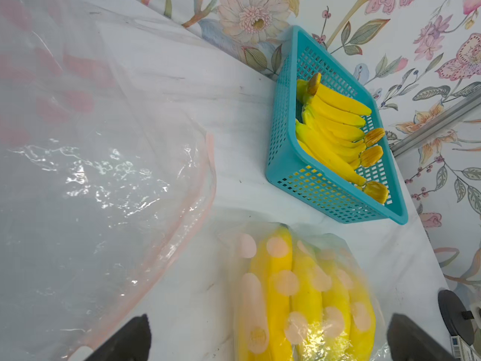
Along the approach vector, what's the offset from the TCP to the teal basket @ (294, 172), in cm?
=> approx. 26.2 cm
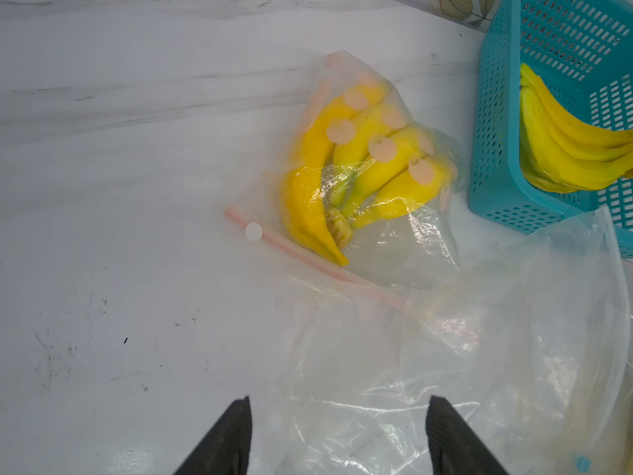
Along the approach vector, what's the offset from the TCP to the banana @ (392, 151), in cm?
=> approx. 20.0 cm
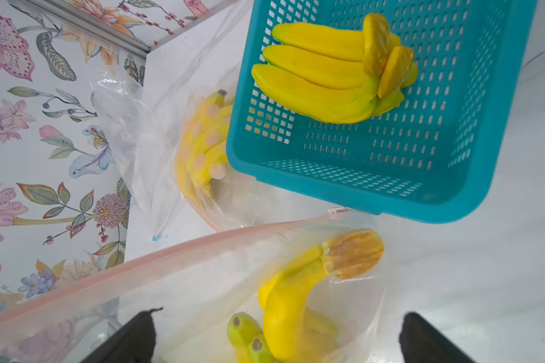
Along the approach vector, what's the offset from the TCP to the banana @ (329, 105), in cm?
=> approx. 21.9 cm
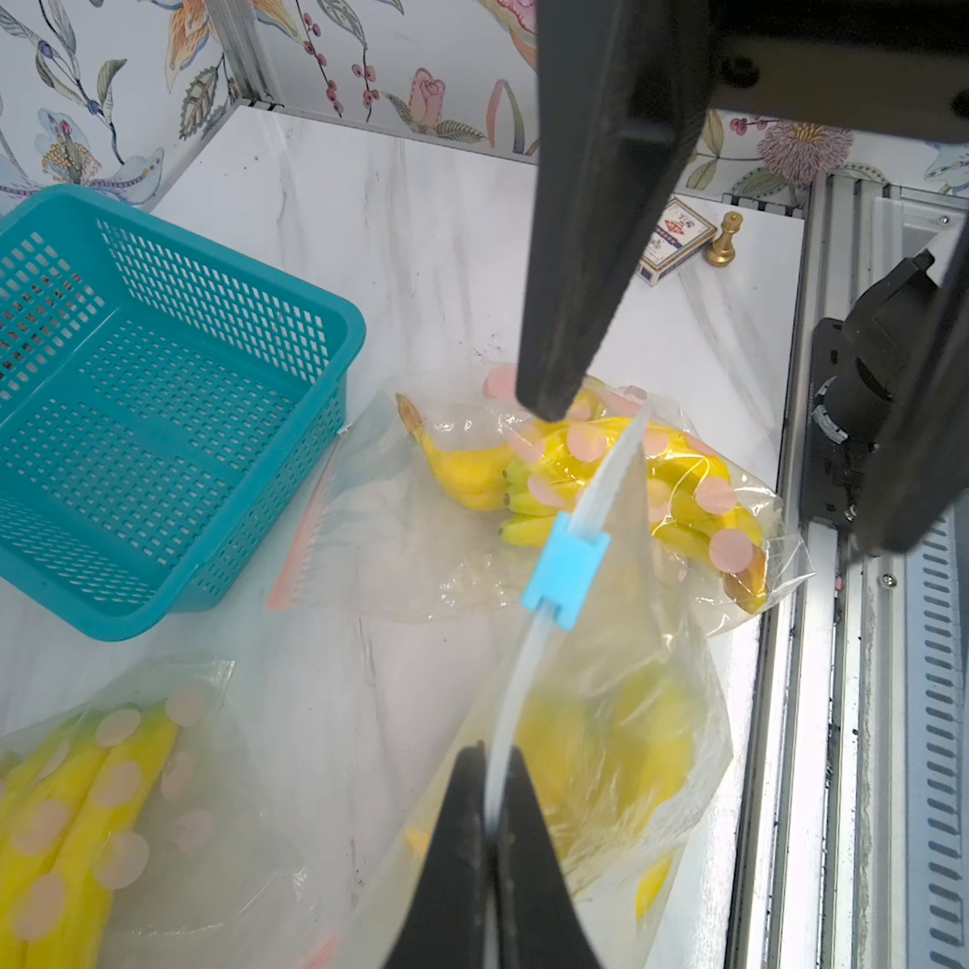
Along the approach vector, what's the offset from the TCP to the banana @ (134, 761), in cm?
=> approx. 14.8 cm
